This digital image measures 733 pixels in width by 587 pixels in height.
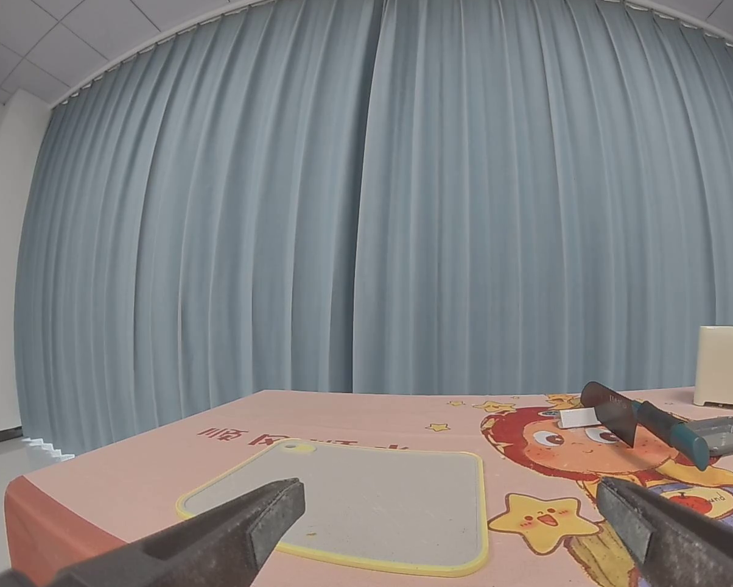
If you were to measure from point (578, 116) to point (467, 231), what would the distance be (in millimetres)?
791

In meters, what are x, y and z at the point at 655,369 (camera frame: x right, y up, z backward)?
(1.176, -0.290, -0.933)

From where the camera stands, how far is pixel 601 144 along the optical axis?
1070 mm

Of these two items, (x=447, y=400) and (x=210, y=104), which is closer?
(x=447, y=400)

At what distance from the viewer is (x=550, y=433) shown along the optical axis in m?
0.370

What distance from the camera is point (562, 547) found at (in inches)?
5.65

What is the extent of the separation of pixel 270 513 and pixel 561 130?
1556 millimetres

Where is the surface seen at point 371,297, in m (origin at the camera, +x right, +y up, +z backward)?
(0.017, -0.015, -1.218)

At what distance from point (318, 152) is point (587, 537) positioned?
4.894 ft

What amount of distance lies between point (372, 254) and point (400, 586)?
1146 millimetres

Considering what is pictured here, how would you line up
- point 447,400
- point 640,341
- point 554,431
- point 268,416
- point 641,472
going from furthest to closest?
point 640,341, point 447,400, point 268,416, point 554,431, point 641,472

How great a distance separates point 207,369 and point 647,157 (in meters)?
2.225

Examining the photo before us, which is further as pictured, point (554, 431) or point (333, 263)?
point (333, 263)

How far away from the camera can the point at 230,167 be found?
1.460 meters

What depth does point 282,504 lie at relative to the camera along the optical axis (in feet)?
0.284

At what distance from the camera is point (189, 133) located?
1.590m

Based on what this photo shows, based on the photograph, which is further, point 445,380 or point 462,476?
point 445,380

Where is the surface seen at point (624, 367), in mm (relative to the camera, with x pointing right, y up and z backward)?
(1025, -283, -981)

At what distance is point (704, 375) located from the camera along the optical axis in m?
0.362

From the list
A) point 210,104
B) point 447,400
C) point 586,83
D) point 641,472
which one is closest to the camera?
point 641,472

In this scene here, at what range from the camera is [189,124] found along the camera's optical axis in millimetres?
1606

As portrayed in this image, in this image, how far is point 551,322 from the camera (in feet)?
3.478

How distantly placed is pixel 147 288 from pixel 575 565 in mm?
1915
